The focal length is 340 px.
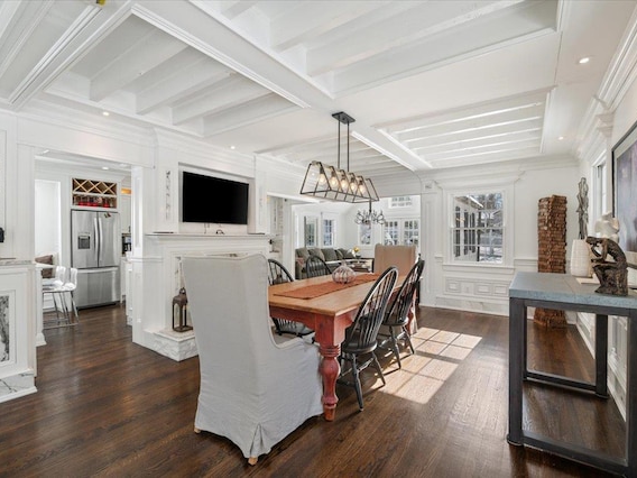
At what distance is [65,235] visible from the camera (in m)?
5.70

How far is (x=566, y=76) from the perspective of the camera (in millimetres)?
2691

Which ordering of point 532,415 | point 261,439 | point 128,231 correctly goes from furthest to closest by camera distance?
point 128,231
point 532,415
point 261,439

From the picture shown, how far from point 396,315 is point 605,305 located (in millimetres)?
1849

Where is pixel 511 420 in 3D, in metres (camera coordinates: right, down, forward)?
(1.22, 1.14, 2.23)

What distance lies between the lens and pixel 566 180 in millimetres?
5569

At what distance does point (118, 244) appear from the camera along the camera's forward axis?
6.33m

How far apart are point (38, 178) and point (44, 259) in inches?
53.1

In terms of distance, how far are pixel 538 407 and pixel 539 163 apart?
4.32m

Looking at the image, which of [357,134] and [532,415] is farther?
[357,134]

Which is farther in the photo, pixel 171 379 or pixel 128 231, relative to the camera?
pixel 128 231

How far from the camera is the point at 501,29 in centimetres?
222

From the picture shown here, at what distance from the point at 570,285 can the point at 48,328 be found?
5929mm

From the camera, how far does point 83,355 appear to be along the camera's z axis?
3685mm

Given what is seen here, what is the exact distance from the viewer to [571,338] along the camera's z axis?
4.55 m

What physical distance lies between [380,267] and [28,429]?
14.0 ft

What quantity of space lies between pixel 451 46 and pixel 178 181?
3344 millimetres

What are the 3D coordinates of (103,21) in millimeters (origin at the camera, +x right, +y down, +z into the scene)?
(-1191, -1202, 1847)

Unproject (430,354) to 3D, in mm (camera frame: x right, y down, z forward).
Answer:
(1245, 1291, 3921)

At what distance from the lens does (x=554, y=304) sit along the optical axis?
6.88 feet

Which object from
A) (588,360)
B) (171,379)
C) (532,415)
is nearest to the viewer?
(532,415)

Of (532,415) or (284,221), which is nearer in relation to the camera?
(532,415)

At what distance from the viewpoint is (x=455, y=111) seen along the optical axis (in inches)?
132
